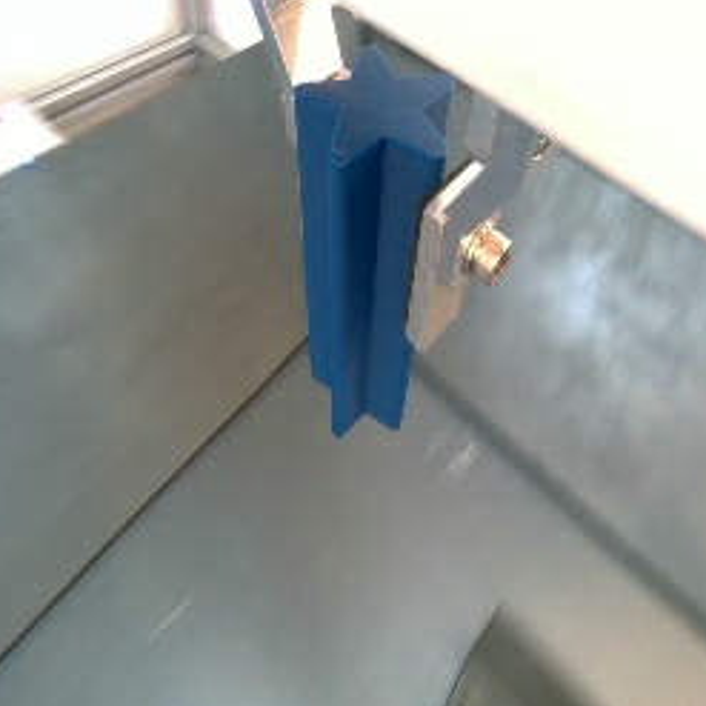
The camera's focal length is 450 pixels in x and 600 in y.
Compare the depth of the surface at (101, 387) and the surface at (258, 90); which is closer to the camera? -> The surface at (101, 387).
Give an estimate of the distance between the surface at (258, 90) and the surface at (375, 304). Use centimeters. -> 33.6 centimetres.
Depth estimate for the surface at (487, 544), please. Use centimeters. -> 38.3 centimetres.
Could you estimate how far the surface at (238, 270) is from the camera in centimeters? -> 41.0 centimetres.
